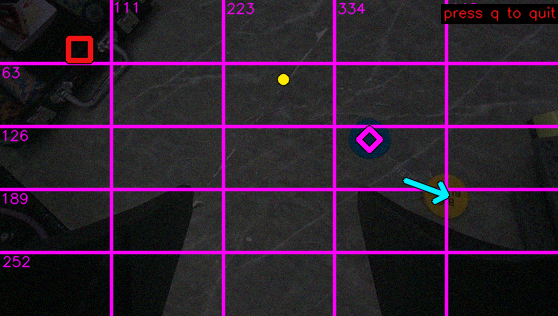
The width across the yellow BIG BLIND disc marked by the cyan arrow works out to 5.2cm.
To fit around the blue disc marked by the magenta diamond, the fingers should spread 5.1cm.
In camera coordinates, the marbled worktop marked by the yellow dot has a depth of 39.4cm.
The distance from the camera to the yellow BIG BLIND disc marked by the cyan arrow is 32.4cm.
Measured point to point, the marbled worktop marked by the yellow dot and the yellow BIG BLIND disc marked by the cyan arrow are 25.0cm apart.
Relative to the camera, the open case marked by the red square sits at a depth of 39.7cm.
